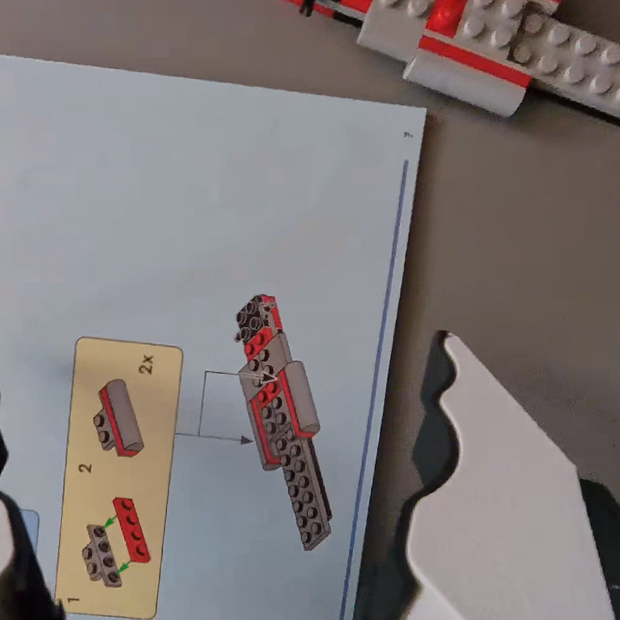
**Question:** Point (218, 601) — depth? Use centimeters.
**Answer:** 14.9 centimeters.

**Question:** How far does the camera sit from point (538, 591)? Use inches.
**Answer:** 2.7 inches.

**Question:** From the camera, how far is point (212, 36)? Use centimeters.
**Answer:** 15.7 centimeters.

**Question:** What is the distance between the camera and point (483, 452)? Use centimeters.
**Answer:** 9.4 centimeters.

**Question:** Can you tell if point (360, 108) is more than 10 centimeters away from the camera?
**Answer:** Yep.

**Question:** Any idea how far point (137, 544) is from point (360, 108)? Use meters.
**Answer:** 0.146 meters.

